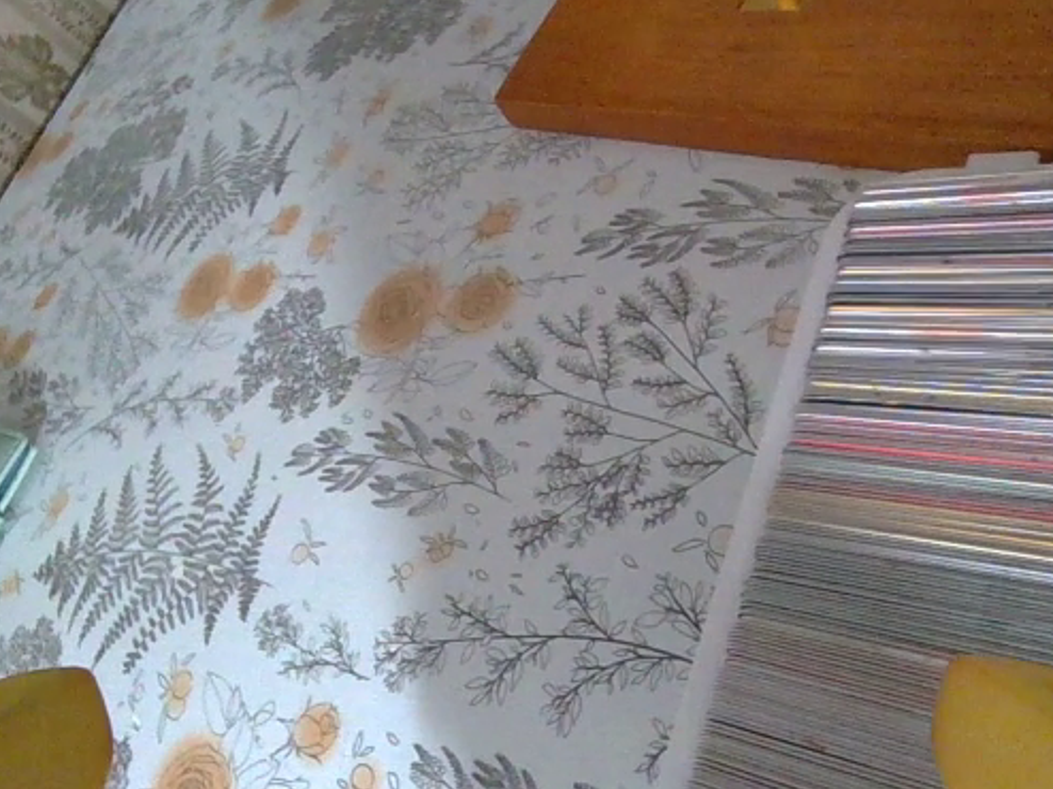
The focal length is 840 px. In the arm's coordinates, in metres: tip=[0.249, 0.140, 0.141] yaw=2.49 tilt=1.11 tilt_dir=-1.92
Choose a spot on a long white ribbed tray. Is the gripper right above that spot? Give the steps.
Long white ribbed tray: pixel (975, 517)
Going straight down, the gripper lands at: (731, 786)
Gap right in the image ~ 0.051 m
Gap up in the image ~ 0.038 m
Image right, in the arm's axes = (cos(yaw), sin(yaw)) = (cos(2.49), sin(2.49)) = (-0.795, 0.606)
Image up, in the arm's axes = (-sin(yaw), cos(yaw)) = (-0.606, -0.795)
Move = gap right * image right + gap up * image up = 0.051 * (-0.795, 0.606) + 0.038 * (-0.606, -0.795) = (-0.064, 0.001) m
Target = tip + move = (0.249, 0.140) + (-0.064, 0.001) = (0.185, 0.141) m
Length of the move = sqrt((-0.064)**2 + 0.001**2) = 0.064 m
Lined up (within 0.02 m)? 0.064 >= 0.02, so no
